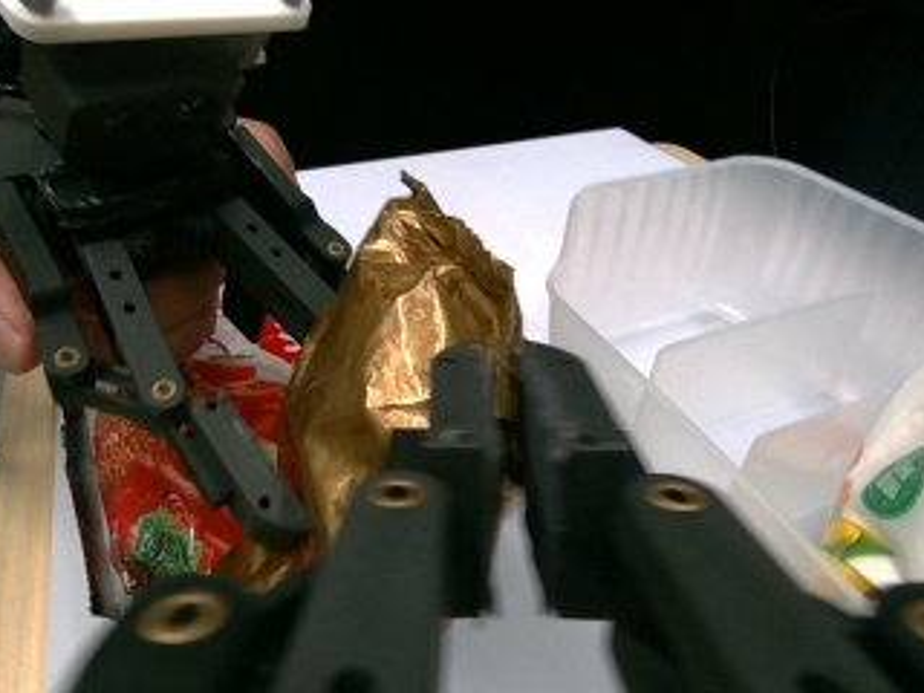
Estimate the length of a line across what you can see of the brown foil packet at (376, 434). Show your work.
True size ≈ 7.5 cm
Endpoints: (316, 539), (483, 248)
Size in pixels = √((483 − 316)² + (539 − 248)²) = 336 px
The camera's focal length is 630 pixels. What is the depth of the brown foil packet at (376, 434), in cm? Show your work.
Depth = focal length × true size / size in pixels = 630 × 7.5 / 336 = 14.1 cm
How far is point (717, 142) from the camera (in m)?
1.365
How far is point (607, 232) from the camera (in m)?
0.310
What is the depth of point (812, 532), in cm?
25.1
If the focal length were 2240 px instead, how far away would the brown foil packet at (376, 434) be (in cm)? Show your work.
Depth = focal length × true size / size in pixels = 2240 × 7.5 / 336 = 50.0 cm
